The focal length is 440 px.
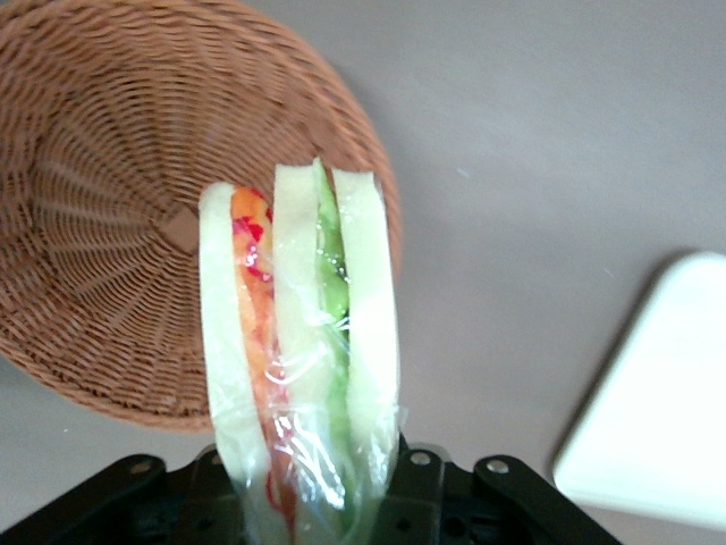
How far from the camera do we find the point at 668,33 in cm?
29.1

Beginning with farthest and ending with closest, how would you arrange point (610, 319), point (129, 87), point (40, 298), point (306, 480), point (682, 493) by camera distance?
1. point (682, 493)
2. point (610, 319)
3. point (40, 298)
4. point (129, 87)
5. point (306, 480)

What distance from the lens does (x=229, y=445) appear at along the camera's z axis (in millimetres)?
101

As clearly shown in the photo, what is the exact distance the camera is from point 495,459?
11.3 centimetres

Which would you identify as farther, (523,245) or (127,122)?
(523,245)

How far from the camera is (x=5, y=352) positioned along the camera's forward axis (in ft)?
0.990

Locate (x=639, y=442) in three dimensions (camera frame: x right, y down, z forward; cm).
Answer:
(26.3, 15.7, 42.1)

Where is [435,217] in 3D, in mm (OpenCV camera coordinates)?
(52, -46, 331)

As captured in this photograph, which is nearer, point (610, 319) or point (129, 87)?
point (129, 87)

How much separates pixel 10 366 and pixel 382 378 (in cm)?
39.7

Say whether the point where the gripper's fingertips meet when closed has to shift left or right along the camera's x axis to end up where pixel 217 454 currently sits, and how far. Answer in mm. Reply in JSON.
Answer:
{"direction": "left", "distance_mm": 27}

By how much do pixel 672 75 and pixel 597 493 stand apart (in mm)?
384

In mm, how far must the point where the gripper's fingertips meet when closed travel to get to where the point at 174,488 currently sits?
65

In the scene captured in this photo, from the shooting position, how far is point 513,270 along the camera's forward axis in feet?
1.153

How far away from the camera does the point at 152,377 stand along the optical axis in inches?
13.46

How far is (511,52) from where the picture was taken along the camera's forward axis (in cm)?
29.1

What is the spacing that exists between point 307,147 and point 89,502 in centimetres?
24.3

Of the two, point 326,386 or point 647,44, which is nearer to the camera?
point 326,386

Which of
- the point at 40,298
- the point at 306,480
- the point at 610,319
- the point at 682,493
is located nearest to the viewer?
the point at 306,480

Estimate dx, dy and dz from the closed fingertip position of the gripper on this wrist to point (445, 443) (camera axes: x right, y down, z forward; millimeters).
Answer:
(87, 103, 252)

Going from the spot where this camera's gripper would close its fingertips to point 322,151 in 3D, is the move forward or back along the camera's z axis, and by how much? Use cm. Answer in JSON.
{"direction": "forward", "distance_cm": 13.0}

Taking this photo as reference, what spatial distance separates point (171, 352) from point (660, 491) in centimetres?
49.4

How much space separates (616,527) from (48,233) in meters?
0.600

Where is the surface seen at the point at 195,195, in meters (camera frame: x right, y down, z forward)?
(-0.118, -0.057, 0.304)

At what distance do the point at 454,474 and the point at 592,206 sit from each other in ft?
0.929

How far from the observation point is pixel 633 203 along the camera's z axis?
0.335 m

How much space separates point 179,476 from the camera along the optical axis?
0.370 feet
